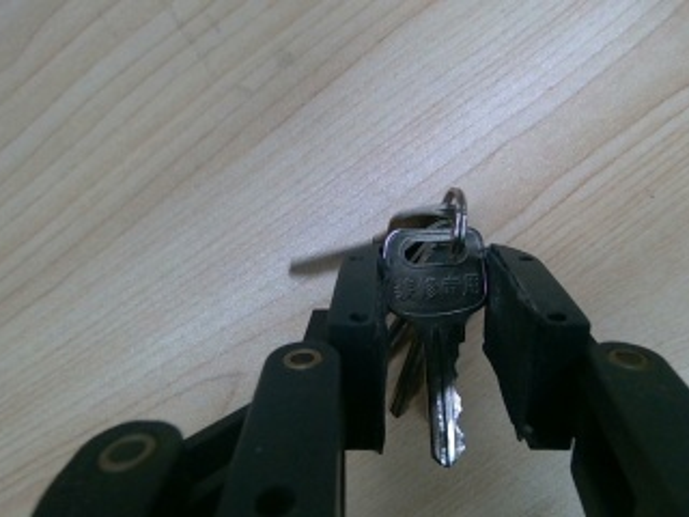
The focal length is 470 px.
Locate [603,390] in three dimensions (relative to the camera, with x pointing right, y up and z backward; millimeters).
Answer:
(37, -19, -62)

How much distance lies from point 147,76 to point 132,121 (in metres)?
0.01

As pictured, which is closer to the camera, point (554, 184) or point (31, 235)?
point (554, 184)

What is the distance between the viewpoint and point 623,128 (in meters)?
0.13

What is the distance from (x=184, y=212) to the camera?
0.479 ft

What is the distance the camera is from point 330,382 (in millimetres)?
68

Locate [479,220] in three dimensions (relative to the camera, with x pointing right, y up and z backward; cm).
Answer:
(4.0, 1.1, -13.4)

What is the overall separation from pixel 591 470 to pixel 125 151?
14.8 cm

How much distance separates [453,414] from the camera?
0.10 m

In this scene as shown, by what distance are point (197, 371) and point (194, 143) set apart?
0.07 m

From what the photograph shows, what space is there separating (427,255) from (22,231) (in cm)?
12.6

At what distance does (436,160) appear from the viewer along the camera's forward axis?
0.14 meters

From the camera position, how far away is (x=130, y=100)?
15.1 cm

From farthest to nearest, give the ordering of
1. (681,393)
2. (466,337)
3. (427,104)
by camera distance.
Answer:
(427,104), (466,337), (681,393)

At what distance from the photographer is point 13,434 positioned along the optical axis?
14.8cm

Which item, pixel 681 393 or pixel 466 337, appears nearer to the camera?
pixel 681 393

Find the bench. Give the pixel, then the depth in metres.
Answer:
(145, 138), 0.149 metres

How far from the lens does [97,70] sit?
0.503 ft
